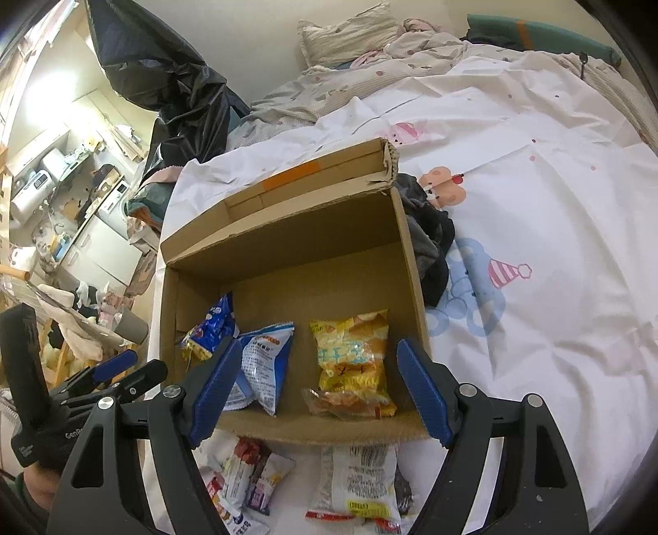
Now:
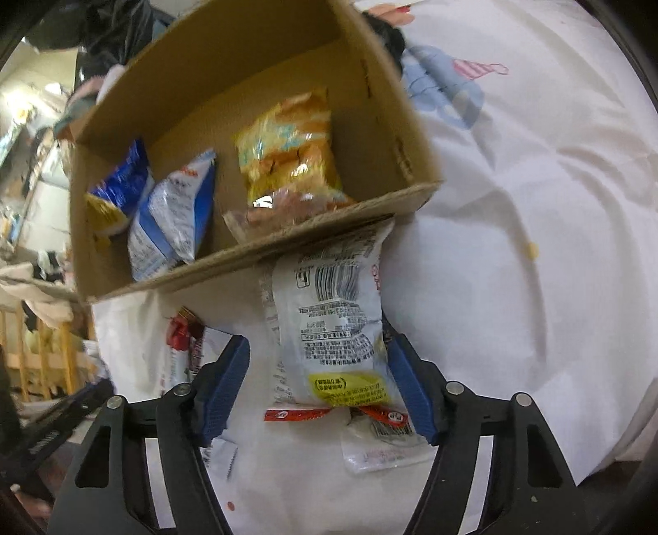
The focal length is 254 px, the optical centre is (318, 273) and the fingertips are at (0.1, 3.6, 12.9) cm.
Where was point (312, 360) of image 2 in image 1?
[351, 492]
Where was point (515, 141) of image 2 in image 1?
[519, 349]
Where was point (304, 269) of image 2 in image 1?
[356, 447]
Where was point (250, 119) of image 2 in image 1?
[328, 313]
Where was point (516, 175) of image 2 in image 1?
[511, 379]
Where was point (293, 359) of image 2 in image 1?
[338, 489]
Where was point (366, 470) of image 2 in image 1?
out of view
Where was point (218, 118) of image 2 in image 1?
[298, 292]
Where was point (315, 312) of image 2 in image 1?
[357, 470]
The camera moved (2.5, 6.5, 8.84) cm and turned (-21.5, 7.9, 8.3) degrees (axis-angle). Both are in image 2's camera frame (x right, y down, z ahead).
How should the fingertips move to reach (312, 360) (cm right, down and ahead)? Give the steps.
In image 1: (351, 492)
Lens distortion: too large to triangulate
Depth ≈ 11.3 cm
Right of the camera = (x − centre x) × depth / focal length = (312 − 318) × 11.3 / 254 = -0.3 cm
Down from the camera = (y − centre y) × depth / focal length = (360 − 273) × 11.3 / 254 = 3.9 cm
Offset = (right, down, depth) − fingertips = (-0.3, 3.9, 11.3) − (0.1, 3.6, 12.9) = (-0.4, 0.3, -1.6) cm
Would the fingertips close on that exact spot? yes
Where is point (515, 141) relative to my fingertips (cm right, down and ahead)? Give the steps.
In image 1: (519, 349)
Lens distortion: too large to triangulate
Depth ≈ 11.8 cm
Right of the camera ≈ 13.7 cm
Down from the camera ≈ -9.2 cm
Offset = (right, down, depth) − fingertips = (13.7, -9.2, 11.8) − (0.1, 3.6, 12.9) = (13.6, -12.8, -1.1) cm
Would the fingertips close on that exact spot? no
